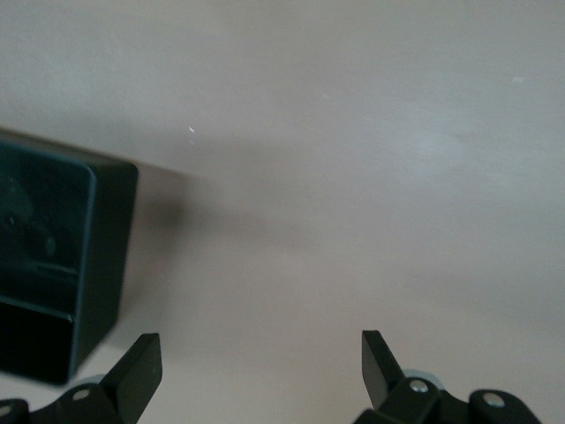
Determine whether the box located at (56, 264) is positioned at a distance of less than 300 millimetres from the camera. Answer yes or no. no
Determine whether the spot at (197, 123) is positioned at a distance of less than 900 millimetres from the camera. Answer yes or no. yes
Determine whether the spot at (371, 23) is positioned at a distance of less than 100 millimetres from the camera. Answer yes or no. no
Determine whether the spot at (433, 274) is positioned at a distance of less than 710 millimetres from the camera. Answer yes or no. yes
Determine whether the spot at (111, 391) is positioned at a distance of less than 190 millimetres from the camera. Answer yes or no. yes
